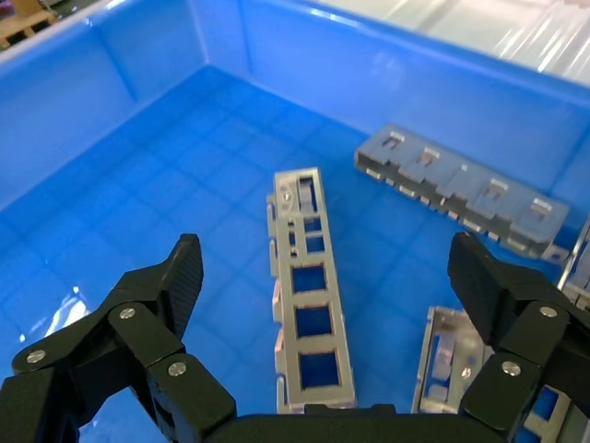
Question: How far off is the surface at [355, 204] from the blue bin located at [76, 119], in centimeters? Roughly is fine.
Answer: Best guess: 20 cm.

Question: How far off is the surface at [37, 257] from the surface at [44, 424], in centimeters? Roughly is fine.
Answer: Best guess: 20 cm.

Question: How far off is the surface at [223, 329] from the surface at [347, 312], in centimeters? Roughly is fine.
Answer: Best guess: 6 cm.

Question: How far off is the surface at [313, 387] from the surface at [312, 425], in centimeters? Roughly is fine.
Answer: Best guess: 10 cm.

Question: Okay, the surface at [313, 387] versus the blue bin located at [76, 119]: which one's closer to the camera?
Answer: The surface at [313, 387].

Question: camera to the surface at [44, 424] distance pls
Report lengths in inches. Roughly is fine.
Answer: 3 in or so.

